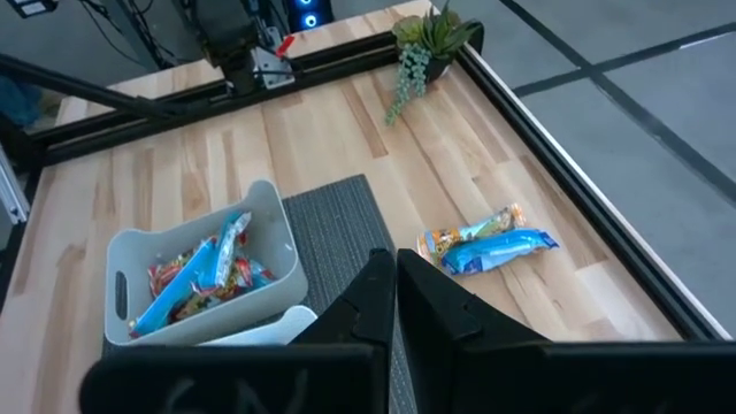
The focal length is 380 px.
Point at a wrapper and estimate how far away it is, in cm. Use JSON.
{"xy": [481, 254], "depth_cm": 41.8}
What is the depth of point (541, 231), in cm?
43.4
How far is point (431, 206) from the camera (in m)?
0.487
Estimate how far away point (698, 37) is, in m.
1.892
